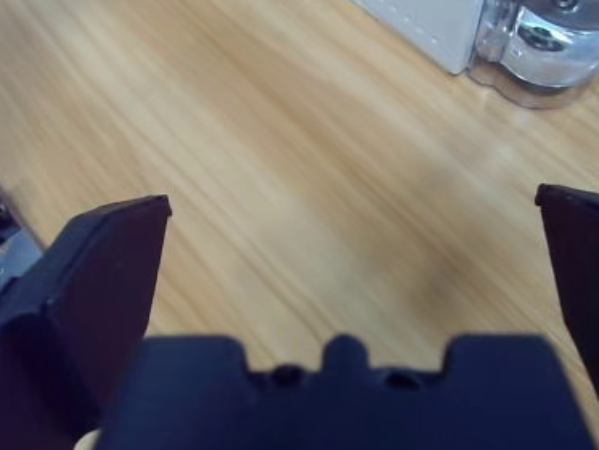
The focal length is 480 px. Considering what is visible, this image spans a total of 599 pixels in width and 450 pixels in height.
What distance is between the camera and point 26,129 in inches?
13.83

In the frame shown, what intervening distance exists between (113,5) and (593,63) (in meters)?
0.34

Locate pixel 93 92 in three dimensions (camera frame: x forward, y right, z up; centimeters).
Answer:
(35.2, -14.5, 9.4)

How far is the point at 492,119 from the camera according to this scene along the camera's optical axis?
0.29m

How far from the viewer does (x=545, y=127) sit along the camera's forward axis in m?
0.29

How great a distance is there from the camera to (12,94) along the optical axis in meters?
0.36

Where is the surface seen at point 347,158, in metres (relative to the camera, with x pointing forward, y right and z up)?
(0.302, 0.031, 0.043)

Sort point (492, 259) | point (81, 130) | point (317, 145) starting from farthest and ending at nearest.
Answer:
point (81, 130), point (317, 145), point (492, 259)

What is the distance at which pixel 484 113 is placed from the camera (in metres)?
0.30

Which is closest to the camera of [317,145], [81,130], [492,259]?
[492,259]

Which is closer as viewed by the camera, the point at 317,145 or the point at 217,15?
the point at 317,145

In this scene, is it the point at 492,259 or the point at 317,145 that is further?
the point at 317,145

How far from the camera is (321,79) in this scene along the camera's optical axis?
0.32 m

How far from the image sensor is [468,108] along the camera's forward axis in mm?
299

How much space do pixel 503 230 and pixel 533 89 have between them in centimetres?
8.9

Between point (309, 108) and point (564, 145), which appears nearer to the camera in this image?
point (564, 145)

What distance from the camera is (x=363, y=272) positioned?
27.8 cm

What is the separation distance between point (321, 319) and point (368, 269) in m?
0.04

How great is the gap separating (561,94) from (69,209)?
31.8 centimetres

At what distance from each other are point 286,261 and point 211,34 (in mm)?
180

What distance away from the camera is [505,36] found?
25.6 cm

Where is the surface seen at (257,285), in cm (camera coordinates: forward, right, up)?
(28.6, -2.4, -3.6)

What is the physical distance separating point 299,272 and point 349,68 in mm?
144
